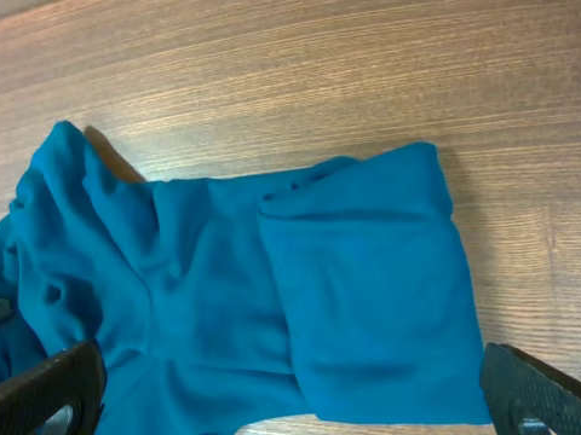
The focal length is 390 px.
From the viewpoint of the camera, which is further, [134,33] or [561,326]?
[134,33]

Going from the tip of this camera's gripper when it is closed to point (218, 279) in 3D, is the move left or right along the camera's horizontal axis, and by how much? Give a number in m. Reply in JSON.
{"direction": "left", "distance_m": 0.060}

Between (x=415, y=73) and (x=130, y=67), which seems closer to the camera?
(x=415, y=73)

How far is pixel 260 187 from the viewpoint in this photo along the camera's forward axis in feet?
1.055

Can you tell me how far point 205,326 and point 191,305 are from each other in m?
0.021

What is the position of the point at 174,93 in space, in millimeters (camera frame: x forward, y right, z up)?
(374, -110, 118)

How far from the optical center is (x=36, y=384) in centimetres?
7.1

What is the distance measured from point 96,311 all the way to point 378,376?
0.244m

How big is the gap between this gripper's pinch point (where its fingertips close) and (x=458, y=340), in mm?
190

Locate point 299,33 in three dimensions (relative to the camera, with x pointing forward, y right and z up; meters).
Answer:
(0.343, 0.008, 0.162)

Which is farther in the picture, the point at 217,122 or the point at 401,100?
the point at 217,122

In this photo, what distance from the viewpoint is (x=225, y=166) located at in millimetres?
346

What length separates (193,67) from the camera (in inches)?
14.66

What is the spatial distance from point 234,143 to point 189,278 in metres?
0.122

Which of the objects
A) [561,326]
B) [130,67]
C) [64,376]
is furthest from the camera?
[130,67]

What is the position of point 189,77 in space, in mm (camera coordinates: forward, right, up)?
(372, -95, 132)

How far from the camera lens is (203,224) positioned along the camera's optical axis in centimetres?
33.5

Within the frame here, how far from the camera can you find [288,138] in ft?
1.089

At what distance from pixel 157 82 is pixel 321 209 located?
22.0 cm

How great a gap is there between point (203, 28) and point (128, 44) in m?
0.086

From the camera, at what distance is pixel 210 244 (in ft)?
1.072

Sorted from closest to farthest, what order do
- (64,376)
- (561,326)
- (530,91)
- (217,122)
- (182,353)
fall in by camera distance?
(64,376), (561,326), (530,91), (182,353), (217,122)

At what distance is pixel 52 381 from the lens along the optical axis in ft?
0.248

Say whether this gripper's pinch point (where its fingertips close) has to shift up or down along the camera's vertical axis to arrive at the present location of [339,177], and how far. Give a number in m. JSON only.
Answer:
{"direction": "up", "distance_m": 0.064}

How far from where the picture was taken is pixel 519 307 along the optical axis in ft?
0.860

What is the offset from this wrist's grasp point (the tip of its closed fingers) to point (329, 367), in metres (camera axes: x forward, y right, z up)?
(0.175, 0.025, -0.069)

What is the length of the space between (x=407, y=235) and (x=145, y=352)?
0.232 m
